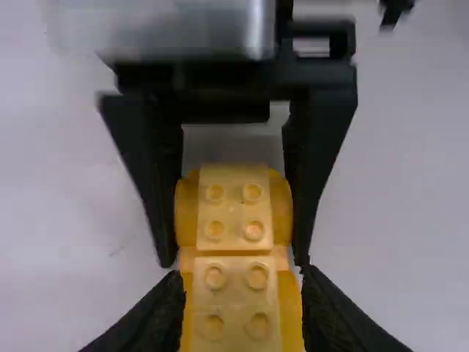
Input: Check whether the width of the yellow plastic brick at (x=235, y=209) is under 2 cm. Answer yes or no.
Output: no
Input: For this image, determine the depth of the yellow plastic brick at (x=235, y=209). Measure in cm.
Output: Estimated at 12.5 cm.
